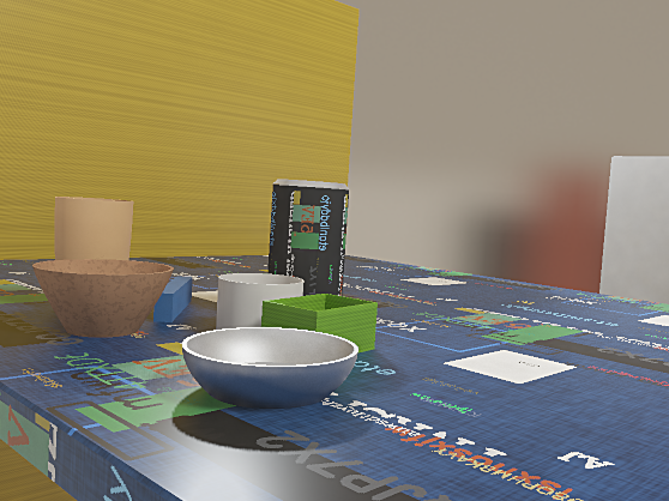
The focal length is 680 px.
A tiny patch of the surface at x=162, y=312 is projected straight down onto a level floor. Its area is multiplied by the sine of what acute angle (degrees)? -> 0°
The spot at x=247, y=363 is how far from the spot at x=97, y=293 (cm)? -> 12.8 cm
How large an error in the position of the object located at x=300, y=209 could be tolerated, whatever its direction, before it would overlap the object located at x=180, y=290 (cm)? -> 7.3 cm
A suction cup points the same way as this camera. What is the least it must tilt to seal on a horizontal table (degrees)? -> 85°
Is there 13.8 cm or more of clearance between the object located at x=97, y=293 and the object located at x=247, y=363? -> no
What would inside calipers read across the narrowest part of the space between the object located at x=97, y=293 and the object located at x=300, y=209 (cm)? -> 8.6 cm
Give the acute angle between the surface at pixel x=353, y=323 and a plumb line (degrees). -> 0°
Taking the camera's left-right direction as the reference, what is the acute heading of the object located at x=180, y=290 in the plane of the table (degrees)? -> 86°
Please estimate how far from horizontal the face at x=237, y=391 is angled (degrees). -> 56°
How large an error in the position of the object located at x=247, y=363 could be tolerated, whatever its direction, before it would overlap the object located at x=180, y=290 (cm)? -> 15.3 cm
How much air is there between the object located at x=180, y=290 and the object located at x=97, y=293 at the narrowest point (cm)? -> 1.1 cm
